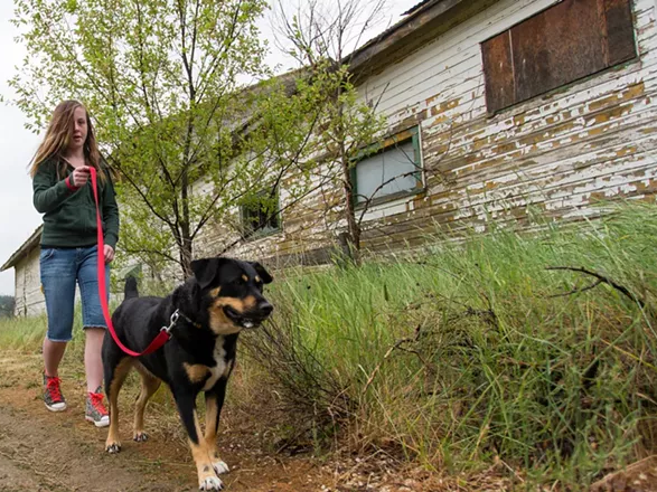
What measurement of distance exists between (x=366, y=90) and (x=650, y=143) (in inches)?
201

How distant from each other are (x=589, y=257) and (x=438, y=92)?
230 inches

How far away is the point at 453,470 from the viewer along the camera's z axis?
2203mm

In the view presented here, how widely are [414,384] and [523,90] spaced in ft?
17.2

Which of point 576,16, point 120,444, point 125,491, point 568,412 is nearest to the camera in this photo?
point 568,412

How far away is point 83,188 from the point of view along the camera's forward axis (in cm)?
402

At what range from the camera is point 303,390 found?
303 cm

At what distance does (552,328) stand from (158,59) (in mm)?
4795

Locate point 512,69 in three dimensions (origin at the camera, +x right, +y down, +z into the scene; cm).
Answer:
(246, -236, 677)

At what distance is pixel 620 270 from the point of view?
7.40ft

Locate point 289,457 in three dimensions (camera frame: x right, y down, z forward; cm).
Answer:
(-22, 118, 285)

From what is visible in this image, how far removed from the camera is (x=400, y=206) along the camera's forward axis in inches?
333

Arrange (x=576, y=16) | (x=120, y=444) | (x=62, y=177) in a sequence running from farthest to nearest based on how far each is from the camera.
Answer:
(x=576, y=16), (x=62, y=177), (x=120, y=444)

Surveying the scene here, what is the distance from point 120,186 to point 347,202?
3150 mm

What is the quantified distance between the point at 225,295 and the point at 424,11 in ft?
21.2

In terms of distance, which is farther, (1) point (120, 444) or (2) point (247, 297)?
(1) point (120, 444)

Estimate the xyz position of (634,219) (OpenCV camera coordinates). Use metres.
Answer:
(1.69, -0.15, 2.78)

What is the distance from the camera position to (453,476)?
220cm

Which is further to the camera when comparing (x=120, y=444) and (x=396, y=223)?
(x=396, y=223)

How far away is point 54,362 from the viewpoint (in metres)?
4.18

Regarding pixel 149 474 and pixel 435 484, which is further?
pixel 149 474

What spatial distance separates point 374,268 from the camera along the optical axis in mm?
4779

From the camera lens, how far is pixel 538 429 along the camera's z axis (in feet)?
7.41
